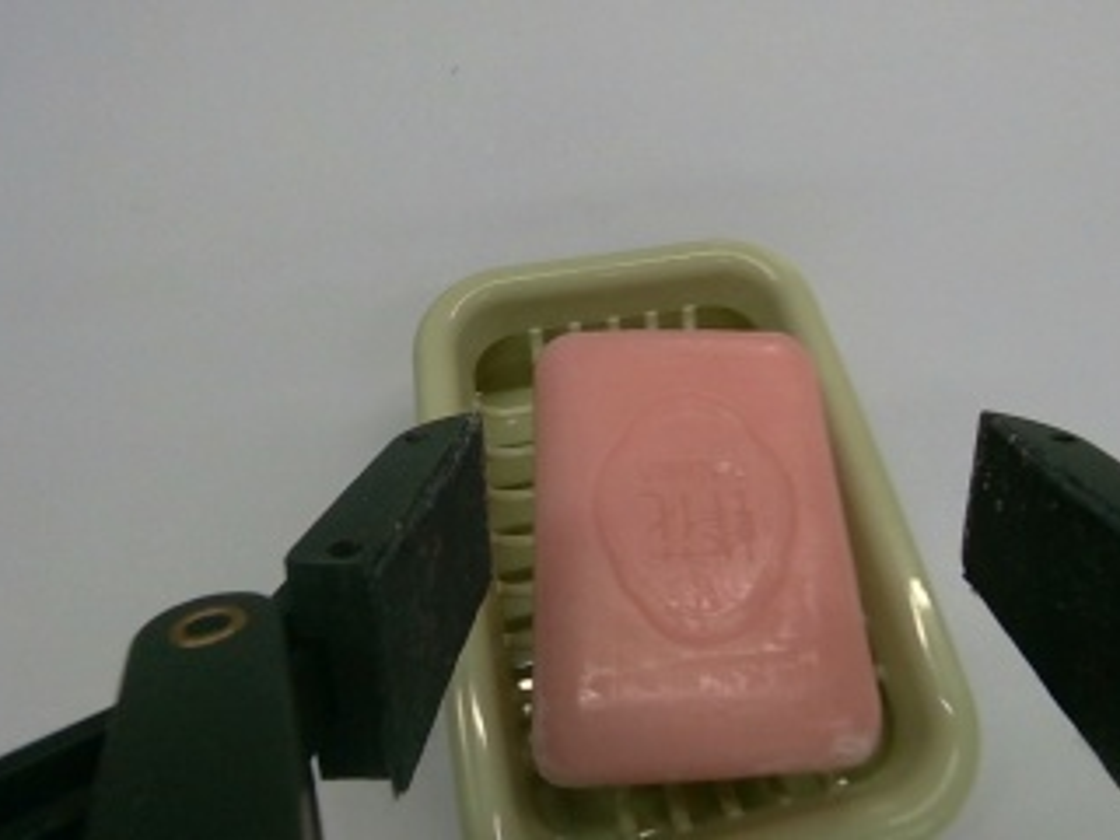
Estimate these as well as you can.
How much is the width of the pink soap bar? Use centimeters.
Roughly 5.1 centimetres
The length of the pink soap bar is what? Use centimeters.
Roughly 7.3 centimetres
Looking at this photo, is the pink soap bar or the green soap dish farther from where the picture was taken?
The green soap dish
